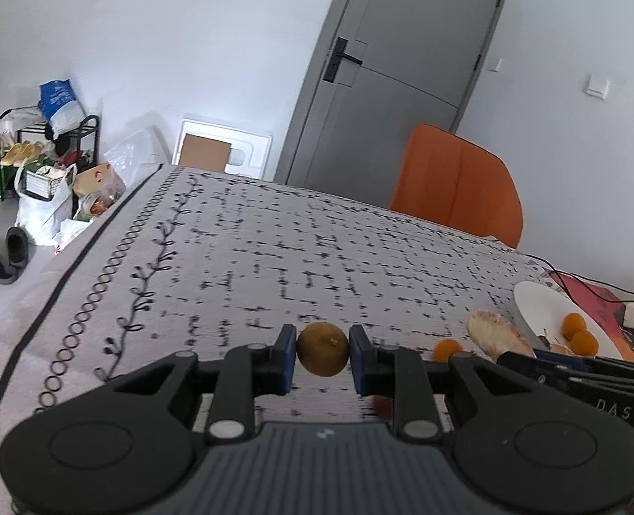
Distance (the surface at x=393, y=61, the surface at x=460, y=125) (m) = 0.53
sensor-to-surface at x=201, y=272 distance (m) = 0.26
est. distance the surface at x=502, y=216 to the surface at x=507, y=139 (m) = 0.70
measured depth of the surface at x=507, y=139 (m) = 1.27
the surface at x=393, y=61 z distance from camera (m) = 1.43
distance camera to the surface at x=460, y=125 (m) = 1.64
